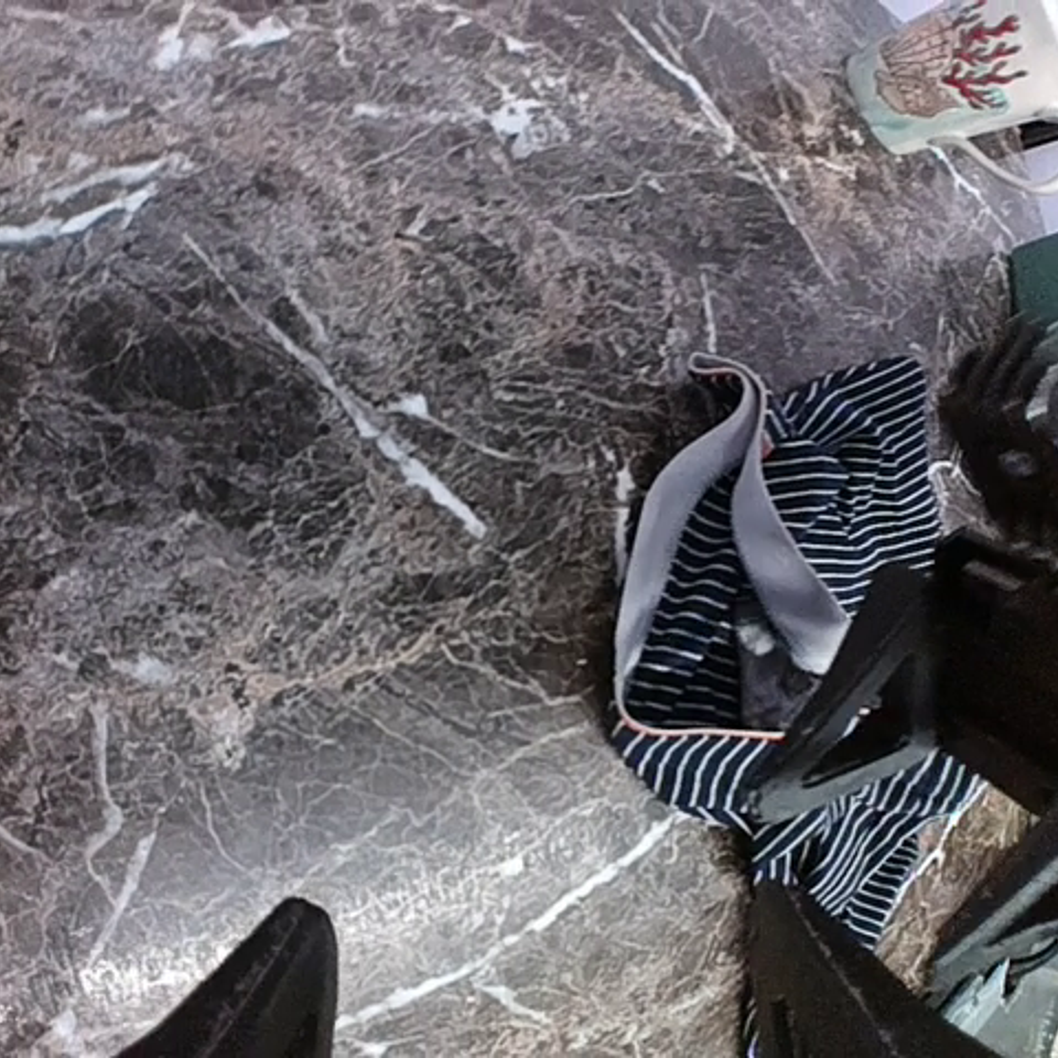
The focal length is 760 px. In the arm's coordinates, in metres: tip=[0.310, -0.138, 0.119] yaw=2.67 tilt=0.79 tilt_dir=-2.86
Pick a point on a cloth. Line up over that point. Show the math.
Cloth: pixel (843, 446)
Spot straight below the gripper: (289, 779)
Gap right in the picture ≈ 0.234 m
Gap up in the picture ≈ 0.108 m
Picture right, in the arm's axes = (cos(yaw), sin(yaw)) = (cos(2.67), sin(2.67)) = (-0.891, 0.454)
Picture up, in the arm's axes = (-sin(yaw), cos(yaw)) = (-0.454, -0.891)
Move = gap right × picture right + gap up × picture up = 0.234 × (-0.891, 0.454) + 0.108 × (-0.454, -0.891) = (-0.258, 0.010) m
Target = tip + move = (0.310, -0.138) + (-0.258, 0.010) = (0.052, -0.128) m
Length of the move = √((-0.258)² + 0.010²) = 0.258 m
Already lined up (within 0.02 m)? 0.258 ≥ 0.02, so no
